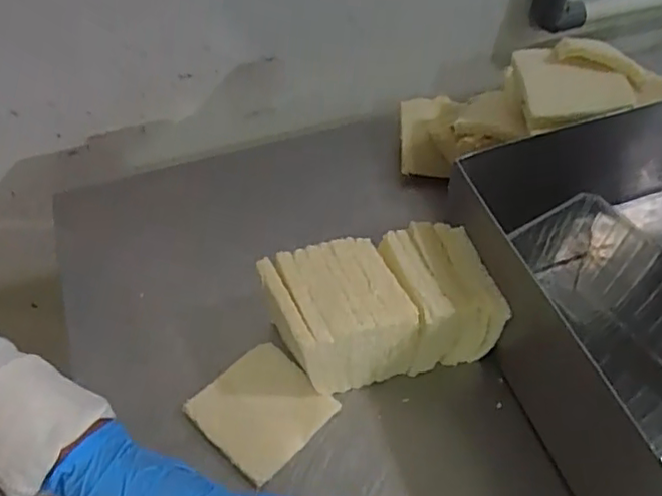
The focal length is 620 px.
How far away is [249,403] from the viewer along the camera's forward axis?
0.53 meters

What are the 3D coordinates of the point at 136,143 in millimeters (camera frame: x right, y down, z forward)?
(-264, -143, 842)

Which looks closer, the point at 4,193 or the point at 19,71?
the point at 19,71

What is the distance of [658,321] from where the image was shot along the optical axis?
532mm

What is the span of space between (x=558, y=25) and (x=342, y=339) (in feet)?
1.97

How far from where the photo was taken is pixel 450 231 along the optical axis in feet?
1.75

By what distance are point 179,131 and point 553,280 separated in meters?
0.53

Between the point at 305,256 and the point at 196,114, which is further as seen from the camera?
the point at 196,114

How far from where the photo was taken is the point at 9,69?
2.208ft

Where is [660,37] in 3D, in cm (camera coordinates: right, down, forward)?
(51.4, -32.8, 94.5)

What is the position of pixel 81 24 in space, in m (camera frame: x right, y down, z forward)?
(-0.265, -0.238, 0.660)

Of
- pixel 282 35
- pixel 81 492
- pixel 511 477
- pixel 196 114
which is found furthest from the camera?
pixel 196 114

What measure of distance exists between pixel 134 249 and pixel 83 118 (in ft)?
0.69

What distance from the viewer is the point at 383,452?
20.27 inches

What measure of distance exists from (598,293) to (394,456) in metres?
0.26

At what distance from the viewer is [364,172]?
74.9 centimetres

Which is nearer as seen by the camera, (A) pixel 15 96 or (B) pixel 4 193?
(A) pixel 15 96

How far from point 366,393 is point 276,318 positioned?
107 millimetres

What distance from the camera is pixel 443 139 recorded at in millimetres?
647

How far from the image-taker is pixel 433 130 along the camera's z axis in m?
0.66

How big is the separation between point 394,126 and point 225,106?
9.64 inches

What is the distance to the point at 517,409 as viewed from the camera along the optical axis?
538 mm

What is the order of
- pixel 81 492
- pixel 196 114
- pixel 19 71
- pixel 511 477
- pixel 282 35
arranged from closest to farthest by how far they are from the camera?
pixel 81 492, pixel 511 477, pixel 19 71, pixel 282 35, pixel 196 114
